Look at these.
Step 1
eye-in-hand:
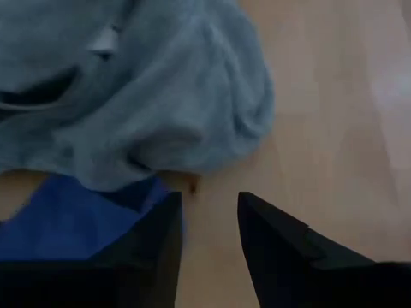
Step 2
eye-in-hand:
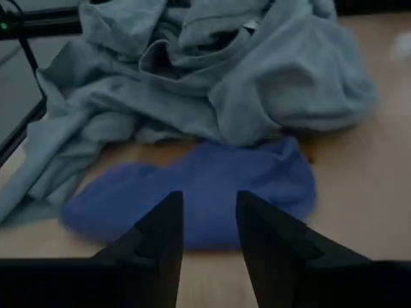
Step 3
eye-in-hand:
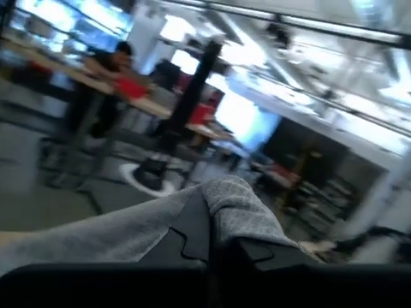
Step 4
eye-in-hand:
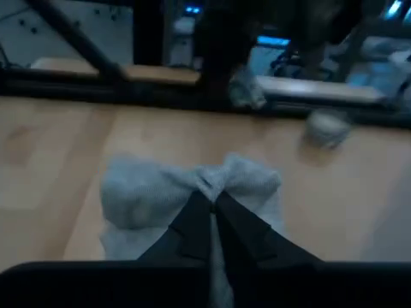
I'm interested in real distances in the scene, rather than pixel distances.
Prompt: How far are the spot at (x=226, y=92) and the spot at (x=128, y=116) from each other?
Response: Around 16.9 cm, point to point.

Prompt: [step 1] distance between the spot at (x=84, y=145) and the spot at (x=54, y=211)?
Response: approx 5.2 cm

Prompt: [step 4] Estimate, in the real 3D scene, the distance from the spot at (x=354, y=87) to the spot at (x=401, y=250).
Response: Estimated: 43.1 cm.

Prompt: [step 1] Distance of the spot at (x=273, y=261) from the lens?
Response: Looks like 7.4 cm.

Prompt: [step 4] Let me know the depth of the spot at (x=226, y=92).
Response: It's roughly 47.2 cm from the lens.

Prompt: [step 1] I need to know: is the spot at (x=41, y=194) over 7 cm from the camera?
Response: yes

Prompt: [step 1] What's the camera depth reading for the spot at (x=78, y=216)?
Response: The depth is 14.7 cm.

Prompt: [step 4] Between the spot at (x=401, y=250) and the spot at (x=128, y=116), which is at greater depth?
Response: The spot at (x=128, y=116).

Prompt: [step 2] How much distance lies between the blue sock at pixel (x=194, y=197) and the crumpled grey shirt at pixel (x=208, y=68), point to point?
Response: Close to 8.1 cm.

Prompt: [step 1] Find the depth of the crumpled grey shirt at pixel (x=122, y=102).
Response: Close to 11.2 cm.

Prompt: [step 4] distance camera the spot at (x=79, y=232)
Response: About 25.3 cm.

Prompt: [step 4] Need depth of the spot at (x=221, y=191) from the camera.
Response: Roughly 10.8 cm from the viewpoint.

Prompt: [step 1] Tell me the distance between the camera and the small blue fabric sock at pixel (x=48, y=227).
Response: The camera is 14.2 cm from the small blue fabric sock at pixel (x=48, y=227).

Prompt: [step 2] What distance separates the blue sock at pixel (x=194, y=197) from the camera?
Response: Depth: 16.3 cm.

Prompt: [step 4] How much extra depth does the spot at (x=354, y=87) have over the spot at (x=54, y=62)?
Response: My estimate is 12.1 cm.

